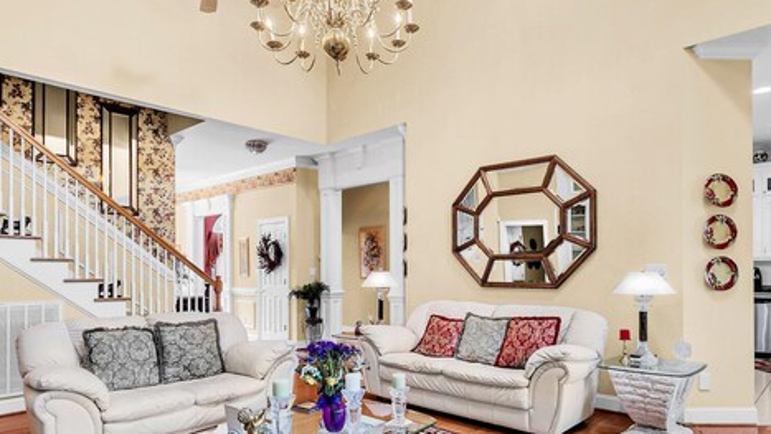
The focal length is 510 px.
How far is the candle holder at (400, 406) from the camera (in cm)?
275.8
